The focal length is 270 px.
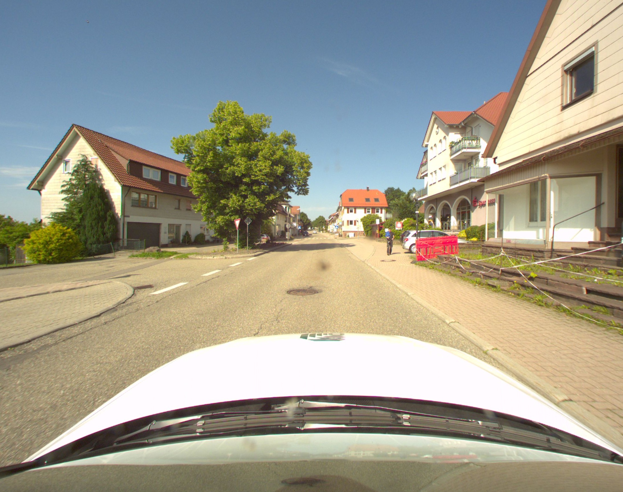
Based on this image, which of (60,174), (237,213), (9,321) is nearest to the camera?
(9,321)

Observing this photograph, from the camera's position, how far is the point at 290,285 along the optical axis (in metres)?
8.18

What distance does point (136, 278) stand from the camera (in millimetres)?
10557

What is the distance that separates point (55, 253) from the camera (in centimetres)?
1662

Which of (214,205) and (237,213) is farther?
(214,205)

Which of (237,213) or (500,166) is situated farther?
(237,213)

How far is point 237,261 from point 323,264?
5619 mm

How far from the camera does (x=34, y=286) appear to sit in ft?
32.0

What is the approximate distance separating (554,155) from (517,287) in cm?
391

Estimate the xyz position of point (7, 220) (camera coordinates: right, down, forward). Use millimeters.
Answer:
(-39412, -3306, 36220)

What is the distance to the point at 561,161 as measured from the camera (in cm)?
725

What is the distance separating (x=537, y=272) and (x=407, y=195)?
34.0m

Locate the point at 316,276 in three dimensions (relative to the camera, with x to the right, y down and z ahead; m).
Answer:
(0.20, 1.06, 9.90)

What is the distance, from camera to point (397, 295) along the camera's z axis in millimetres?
6612

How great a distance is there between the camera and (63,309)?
19.5 feet

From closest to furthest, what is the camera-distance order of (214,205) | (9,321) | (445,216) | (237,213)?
(9,321), (237,213), (214,205), (445,216)

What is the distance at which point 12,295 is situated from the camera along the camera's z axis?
7224 millimetres

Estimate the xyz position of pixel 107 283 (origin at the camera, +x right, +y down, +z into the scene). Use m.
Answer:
(-6.63, 1.19, 9.09)

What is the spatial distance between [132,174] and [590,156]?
30.3 metres

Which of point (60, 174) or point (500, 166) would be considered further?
point (60, 174)

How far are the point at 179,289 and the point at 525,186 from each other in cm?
1220

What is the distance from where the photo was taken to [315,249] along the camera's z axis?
25871mm

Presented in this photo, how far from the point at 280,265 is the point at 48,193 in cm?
2679
